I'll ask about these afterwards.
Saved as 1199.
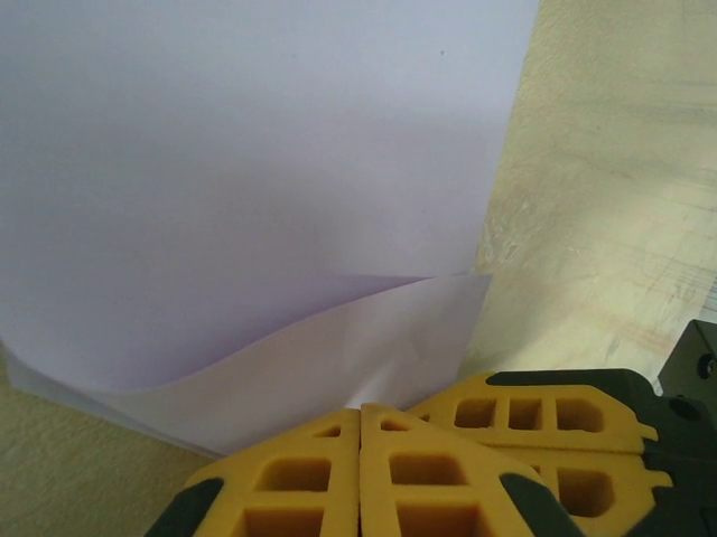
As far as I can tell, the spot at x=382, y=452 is 70 millimeters from the camera.
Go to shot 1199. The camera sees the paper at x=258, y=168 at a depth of 67 millimeters.
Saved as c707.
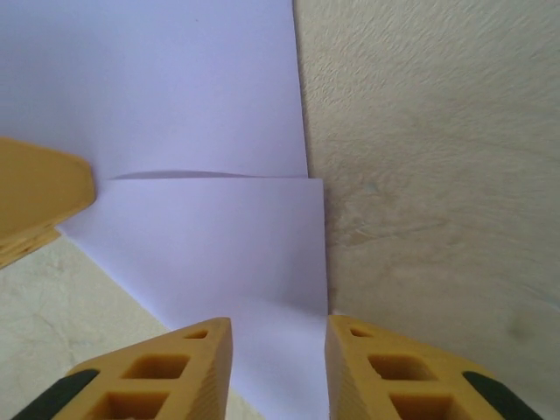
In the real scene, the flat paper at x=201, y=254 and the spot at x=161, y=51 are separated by 69 millimeters, point to point.
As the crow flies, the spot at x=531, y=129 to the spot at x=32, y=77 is 179 millimeters.
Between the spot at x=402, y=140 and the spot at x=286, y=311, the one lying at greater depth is the spot at x=286, y=311.
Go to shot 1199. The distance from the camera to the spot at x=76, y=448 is 64 millimeters.
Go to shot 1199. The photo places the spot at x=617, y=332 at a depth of 267 millimeters.
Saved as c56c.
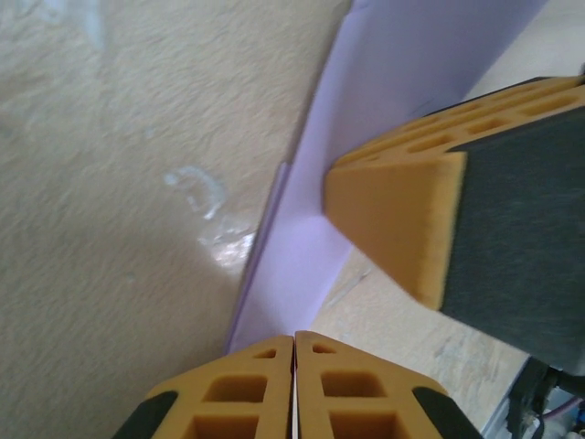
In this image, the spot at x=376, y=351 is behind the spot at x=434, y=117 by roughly 36 millimeters.
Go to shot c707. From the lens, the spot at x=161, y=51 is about 112 millimeters away.
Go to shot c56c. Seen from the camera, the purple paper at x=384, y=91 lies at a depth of 109 millimeters.
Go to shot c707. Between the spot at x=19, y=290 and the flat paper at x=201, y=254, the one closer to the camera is the flat paper at x=201, y=254.
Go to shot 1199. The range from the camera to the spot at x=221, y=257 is 69 millimeters.
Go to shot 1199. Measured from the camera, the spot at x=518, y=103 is 108 millimeters away.
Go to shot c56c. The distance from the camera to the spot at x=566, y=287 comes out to 68 millimeters.
